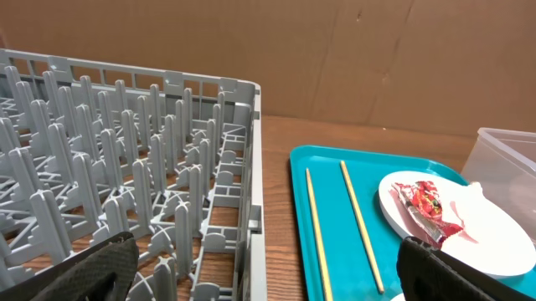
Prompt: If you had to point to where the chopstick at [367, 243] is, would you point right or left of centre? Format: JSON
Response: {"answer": "right"}

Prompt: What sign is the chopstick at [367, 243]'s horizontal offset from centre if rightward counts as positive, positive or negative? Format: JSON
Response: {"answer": "positive"}

